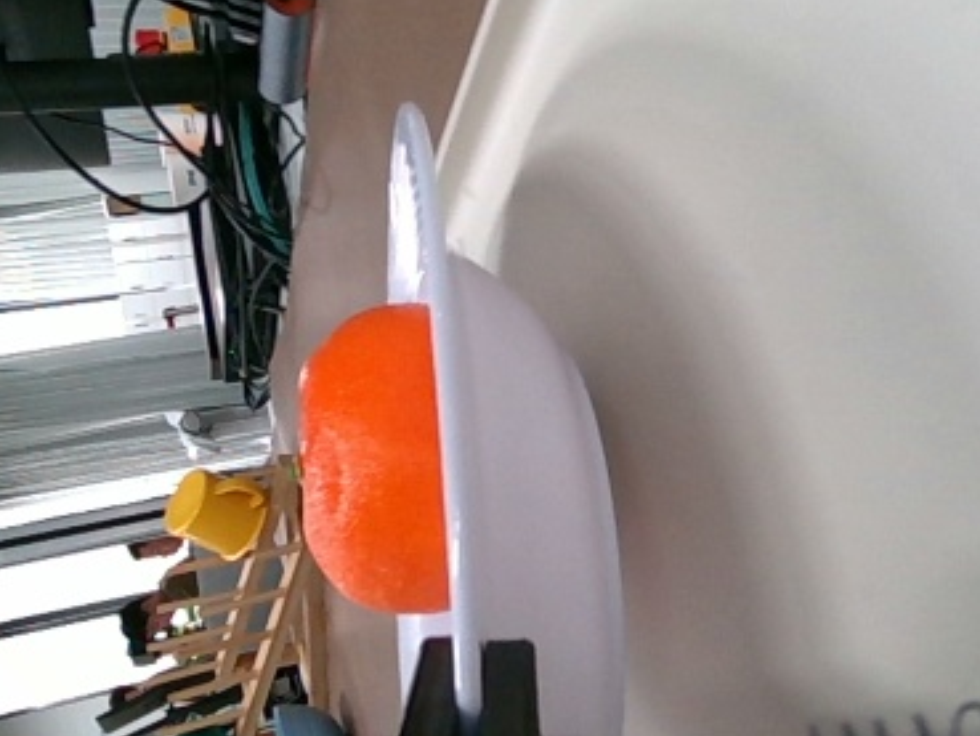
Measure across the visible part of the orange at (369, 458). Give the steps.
Physical size ≈ 6.8 cm
Endpoints: (360, 313), (380, 610)
Apparent size = sqrt((380 - 360)^2 + (610 - 313)^2) = 298 px
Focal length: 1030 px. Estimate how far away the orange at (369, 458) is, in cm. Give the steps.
Distance = focal length * physical size / apparent size = 1030 * 6.8 / 298 = 23.5 cm
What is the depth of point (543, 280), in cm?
28.1
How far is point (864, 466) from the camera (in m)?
0.161
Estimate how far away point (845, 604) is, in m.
0.170
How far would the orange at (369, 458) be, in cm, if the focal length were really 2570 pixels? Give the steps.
Distance = focal length * physical size / apparent size = 2570 * 6.8 / 298 = 58.6 cm
